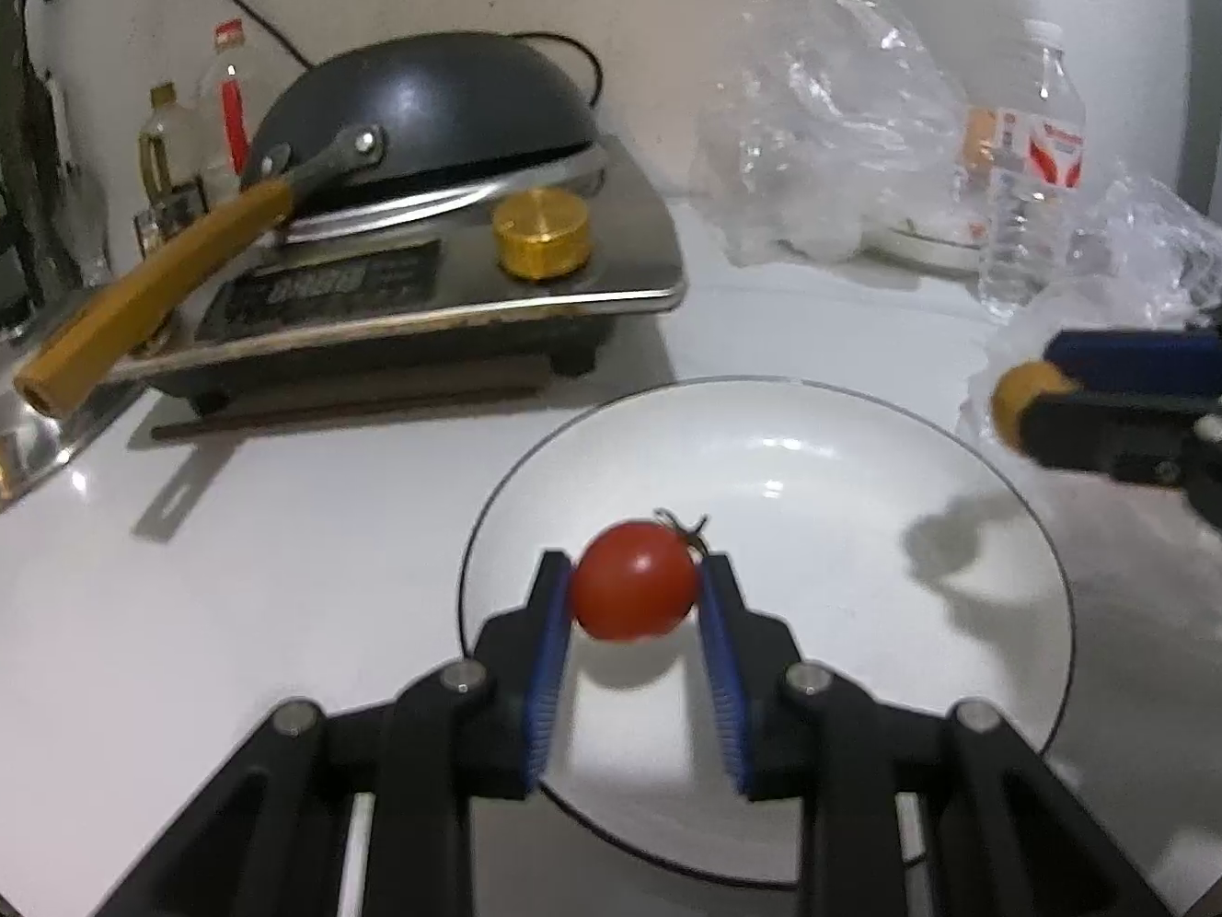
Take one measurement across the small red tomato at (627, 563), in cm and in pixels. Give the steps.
Physical span ~ 2.4 cm
Endpoints: (619, 523), (644, 638)
Span in pixels = sqrt((644 - 619)**2 + (638 - 523)**2) = 118 px
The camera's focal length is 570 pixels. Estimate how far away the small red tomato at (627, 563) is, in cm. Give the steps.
Distance from the camera = focal length * physical span / span in pixels = 570 * 2.4 / 118 = 11.6 cm
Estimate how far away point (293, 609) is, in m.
0.17
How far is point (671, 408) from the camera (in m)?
0.21
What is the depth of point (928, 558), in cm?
16.9
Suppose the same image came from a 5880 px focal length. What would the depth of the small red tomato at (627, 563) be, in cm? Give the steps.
Distance from the camera = focal length * physical span / span in pixels = 5880 * 2.4 / 118 = 119.6 cm
